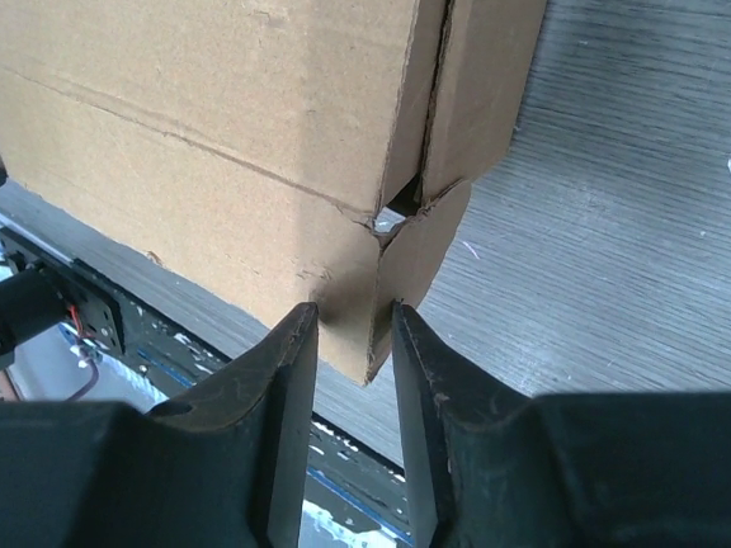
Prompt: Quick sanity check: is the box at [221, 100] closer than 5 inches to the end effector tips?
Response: Yes.

